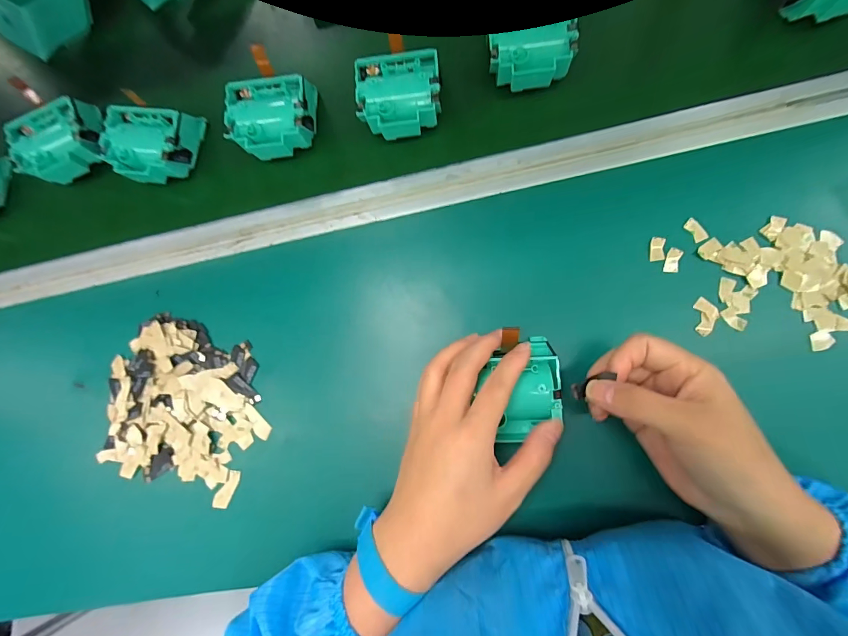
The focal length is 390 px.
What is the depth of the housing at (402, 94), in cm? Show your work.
Endpoints: (396, 53), (396, 140)
Real size ≈ 7.9 cm
Apparent size = 140 - 53 = 87 px
Distance from the camera = focal length × real size / apparent size = 390 × 7.9 / 87 = 35.4 cm
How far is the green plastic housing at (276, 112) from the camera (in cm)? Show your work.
Endpoints: (223, 117), (316, 117)
Real size ≈ 8.9 cm
Apparent size = 316 - 223 = 93 px
Distance from the camera = focal length × real size / apparent size = 390 × 8.9 / 93 = 37.3 cm
